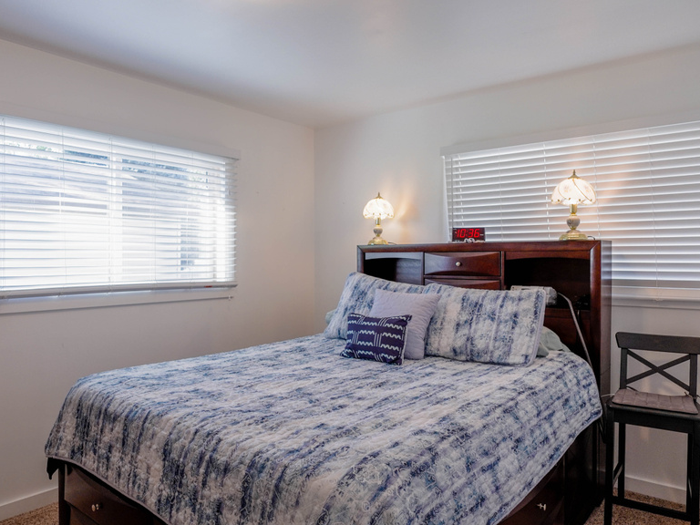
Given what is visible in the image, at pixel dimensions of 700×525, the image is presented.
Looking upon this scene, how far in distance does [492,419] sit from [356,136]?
2944mm

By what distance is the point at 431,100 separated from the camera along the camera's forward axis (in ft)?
12.1

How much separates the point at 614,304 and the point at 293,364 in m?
1.94

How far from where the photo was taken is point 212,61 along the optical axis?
289cm

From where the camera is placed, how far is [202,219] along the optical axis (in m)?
3.55

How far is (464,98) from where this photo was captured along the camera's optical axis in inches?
143

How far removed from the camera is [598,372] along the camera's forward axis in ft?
9.08

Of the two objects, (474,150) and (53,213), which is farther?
(474,150)

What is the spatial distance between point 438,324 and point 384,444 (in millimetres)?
1394

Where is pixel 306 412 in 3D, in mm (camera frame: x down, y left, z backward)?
(511, 150, -1723)

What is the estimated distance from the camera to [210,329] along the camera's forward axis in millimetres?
3569

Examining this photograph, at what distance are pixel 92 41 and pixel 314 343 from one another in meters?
2.04

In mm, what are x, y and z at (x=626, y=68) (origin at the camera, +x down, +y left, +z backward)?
(-1124, -1598, -3050)

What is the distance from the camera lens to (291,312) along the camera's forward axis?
4259mm

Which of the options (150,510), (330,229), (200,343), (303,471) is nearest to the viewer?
(303,471)

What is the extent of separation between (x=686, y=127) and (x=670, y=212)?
47 centimetres

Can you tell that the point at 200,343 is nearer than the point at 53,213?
No

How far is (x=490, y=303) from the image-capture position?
8.91 ft

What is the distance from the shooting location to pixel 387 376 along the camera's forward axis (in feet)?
7.39

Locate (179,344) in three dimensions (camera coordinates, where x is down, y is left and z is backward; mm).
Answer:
(557, 1157, -3366)

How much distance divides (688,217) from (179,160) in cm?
307

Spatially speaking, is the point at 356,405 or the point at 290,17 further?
the point at 290,17

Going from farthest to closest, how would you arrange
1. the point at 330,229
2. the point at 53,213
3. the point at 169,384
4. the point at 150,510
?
the point at 330,229, the point at 53,213, the point at 169,384, the point at 150,510
